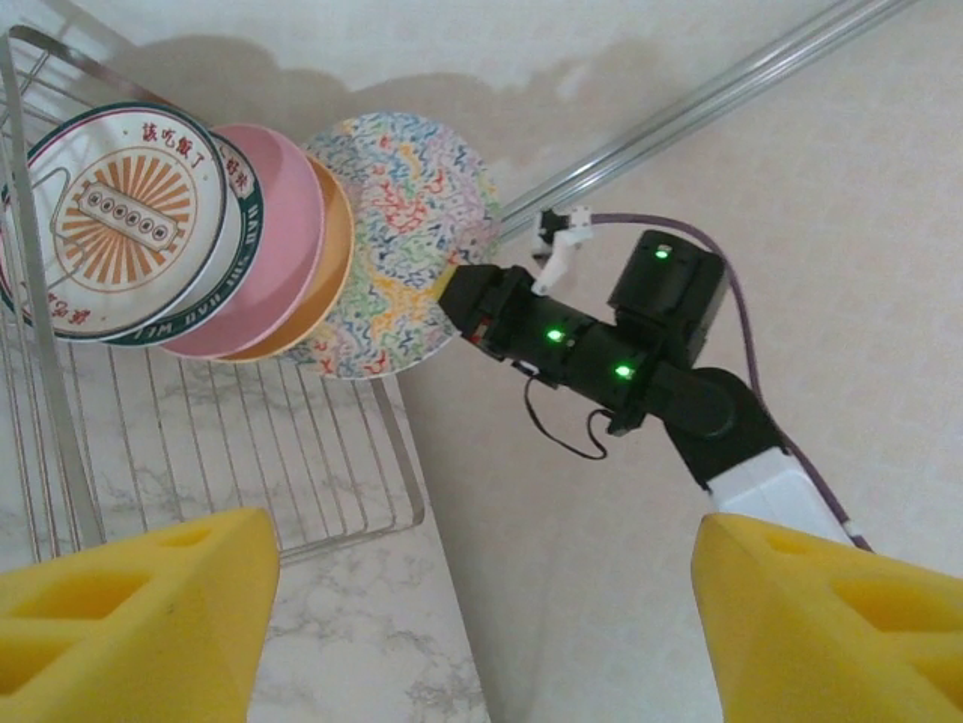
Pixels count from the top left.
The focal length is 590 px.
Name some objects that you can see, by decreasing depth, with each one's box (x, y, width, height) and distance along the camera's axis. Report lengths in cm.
orange plate: [220, 155, 134, 207], 47.8 cm
pink plate: [163, 125, 161, 233], 45.7 cm
metal dish rack: [0, 26, 424, 543], 43.6 cm

